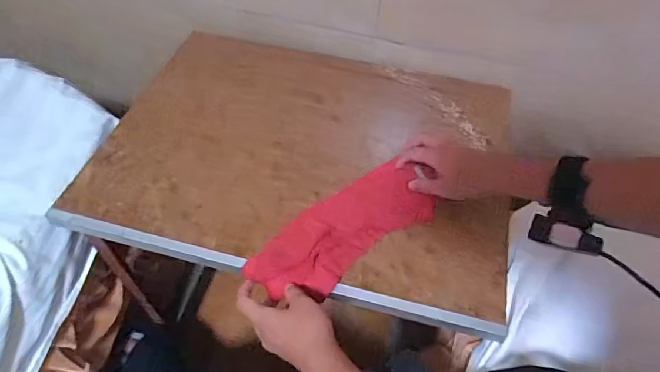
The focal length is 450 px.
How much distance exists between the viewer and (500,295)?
54.8 cm

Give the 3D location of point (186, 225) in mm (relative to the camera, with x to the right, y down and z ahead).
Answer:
(-188, 52, 587)

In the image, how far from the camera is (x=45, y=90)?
70.2cm

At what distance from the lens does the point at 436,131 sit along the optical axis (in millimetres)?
719

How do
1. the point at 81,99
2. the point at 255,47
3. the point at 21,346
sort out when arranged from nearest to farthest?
the point at 21,346 → the point at 81,99 → the point at 255,47

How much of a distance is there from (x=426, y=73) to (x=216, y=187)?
0.430 m

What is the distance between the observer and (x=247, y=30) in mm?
860

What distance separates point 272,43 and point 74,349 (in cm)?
61.8

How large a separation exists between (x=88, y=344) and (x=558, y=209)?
2.291 feet

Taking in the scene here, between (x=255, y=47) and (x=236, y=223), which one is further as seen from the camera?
(x=255, y=47)

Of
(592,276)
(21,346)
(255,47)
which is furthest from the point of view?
(255,47)

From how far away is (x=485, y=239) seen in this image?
596 millimetres

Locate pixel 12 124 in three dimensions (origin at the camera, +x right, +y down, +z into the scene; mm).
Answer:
(-463, -90, 654)

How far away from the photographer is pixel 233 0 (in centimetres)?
82.4

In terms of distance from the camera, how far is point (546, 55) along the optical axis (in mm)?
719

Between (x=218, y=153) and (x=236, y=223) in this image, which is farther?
(x=218, y=153)

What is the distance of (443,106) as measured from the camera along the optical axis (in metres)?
0.760

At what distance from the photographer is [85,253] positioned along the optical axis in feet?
2.184

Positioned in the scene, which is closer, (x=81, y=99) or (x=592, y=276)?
(x=592, y=276)

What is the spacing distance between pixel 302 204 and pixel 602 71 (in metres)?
0.523

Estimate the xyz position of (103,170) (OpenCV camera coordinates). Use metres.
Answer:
(-0.324, -0.022, 0.642)

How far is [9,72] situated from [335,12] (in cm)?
52.4

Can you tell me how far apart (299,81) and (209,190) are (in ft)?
0.866
